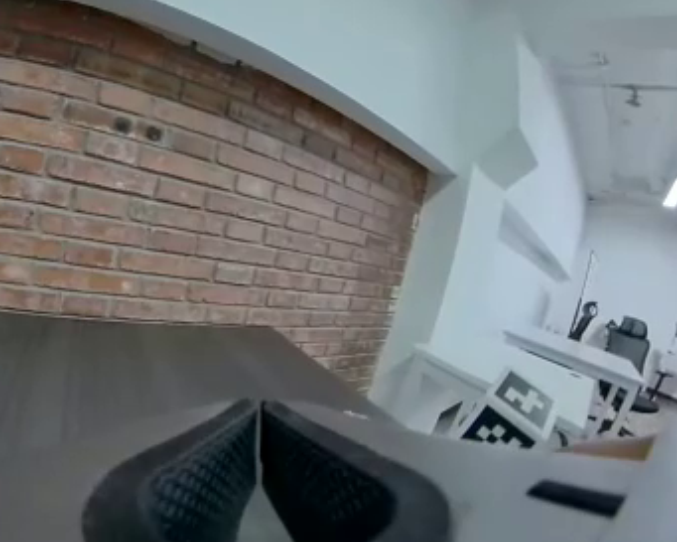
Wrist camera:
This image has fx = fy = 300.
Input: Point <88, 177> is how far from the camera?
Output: 46.7 cm
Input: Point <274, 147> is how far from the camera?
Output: 77.2 cm
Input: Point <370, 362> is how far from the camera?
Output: 134.8 cm
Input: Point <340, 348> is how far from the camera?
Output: 117.3 cm
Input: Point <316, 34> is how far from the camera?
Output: 62.4 cm
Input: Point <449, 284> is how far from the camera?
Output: 122.9 cm
